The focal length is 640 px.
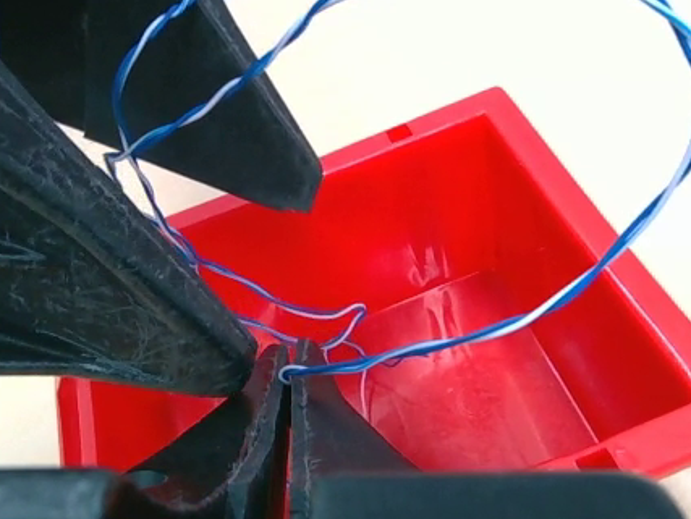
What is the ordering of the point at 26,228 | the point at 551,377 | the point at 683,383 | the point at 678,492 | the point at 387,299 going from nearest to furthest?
the point at 26,228, the point at 683,383, the point at 678,492, the point at 551,377, the point at 387,299

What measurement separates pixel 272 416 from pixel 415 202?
125mm

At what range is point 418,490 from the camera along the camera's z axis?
0.109ft

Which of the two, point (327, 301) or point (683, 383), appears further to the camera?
point (327, 301)

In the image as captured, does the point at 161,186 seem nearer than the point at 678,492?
No

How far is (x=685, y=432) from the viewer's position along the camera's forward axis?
12.7 cm

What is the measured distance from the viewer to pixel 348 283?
0.758ft

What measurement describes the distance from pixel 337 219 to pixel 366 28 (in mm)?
206

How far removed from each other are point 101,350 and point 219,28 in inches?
2.66

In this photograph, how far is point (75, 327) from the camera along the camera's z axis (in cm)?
9.7

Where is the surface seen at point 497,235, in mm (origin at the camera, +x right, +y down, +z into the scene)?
(53, -8, 227)

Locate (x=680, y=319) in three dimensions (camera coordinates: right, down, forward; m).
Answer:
(0.073, 0.013, 0.143)

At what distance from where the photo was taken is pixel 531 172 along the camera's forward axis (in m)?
0.178

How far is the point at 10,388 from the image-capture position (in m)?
0.270

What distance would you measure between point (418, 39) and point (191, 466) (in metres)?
0.319

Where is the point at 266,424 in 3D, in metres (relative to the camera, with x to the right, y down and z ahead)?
(-0.012, 0.025, 0.094)

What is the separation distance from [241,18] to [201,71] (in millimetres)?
304

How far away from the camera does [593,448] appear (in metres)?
0.129

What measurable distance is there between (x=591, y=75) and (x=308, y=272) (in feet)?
0.590

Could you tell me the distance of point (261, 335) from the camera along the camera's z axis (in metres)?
0.237

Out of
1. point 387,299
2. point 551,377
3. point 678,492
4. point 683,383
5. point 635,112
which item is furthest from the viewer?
point 635,112

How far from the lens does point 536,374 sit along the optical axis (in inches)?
8.66

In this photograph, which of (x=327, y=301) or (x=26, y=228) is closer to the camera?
(x=26, y=228)
